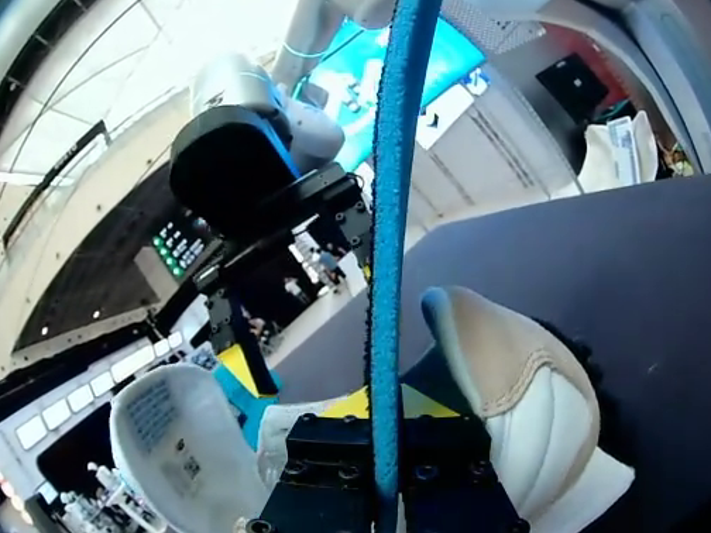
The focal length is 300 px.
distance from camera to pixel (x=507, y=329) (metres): 0.09
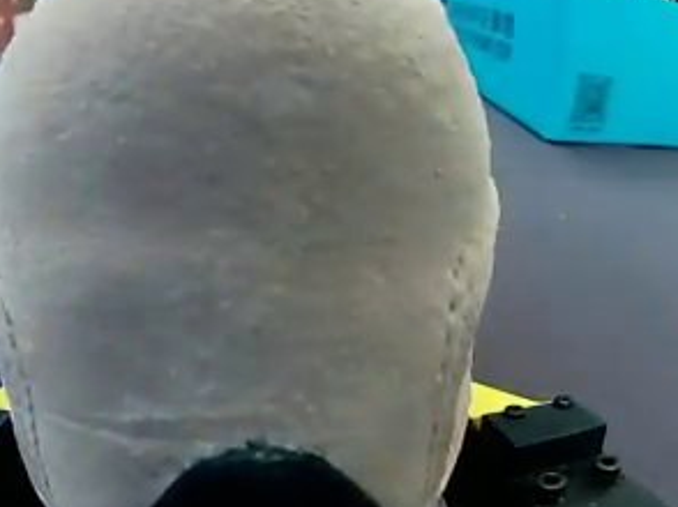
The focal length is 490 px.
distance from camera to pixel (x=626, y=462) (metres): 0.13
